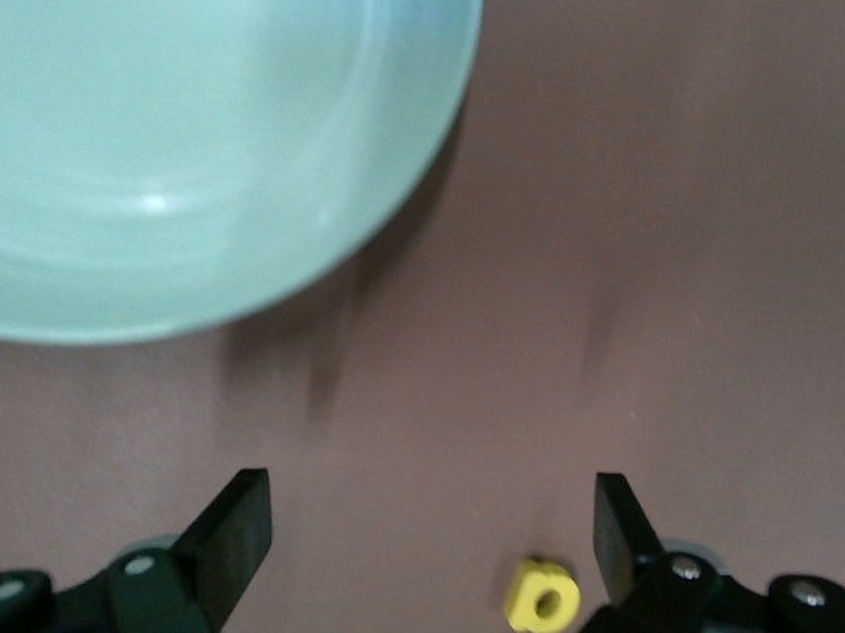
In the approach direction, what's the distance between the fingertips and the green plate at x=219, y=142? 0.6 in
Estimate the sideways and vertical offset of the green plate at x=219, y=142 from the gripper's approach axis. Left: 2.5 in, up: 3.9 in
